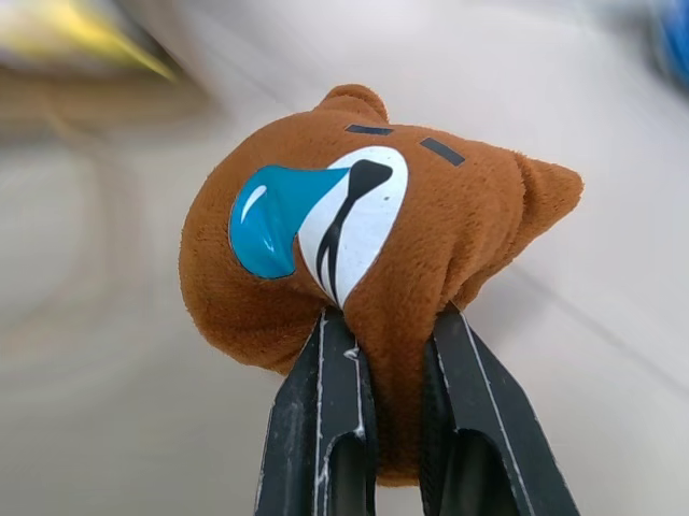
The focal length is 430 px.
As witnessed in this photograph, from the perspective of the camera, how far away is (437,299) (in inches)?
2.71

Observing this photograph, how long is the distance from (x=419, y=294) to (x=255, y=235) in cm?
4.0

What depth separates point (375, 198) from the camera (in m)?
0.075

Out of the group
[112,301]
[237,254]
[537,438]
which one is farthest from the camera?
[112,301]

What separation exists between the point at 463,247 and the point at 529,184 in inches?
1.07

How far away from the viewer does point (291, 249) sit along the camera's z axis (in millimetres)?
84

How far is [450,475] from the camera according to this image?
0.062 meters

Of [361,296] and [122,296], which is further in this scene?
[122,296]

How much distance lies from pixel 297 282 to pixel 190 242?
32 mm

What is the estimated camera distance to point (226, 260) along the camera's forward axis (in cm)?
9.5

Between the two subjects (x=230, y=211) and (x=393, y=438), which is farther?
(x=230, y=211)

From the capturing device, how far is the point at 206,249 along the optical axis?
0.321 feet

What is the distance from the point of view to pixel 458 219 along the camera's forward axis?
0.071 m

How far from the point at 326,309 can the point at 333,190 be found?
0.89 inches

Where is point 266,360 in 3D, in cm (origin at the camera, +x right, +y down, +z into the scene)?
(-1.8, 2.5, 10.6)

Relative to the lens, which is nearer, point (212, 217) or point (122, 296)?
point (212, 217)

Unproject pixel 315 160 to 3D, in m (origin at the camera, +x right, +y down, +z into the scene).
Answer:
(-0.005, -0.020, 0.089)

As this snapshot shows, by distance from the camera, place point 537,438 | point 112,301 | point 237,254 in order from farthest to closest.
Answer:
point 112,301 > point 237,254 > point 537,438

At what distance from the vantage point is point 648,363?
172 millimetres

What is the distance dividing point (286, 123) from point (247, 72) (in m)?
0.158

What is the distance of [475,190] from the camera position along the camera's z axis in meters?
0.075

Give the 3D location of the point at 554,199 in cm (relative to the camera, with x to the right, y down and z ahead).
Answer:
(4.5, -1.2, 8.9)

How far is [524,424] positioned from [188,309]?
7.7cm
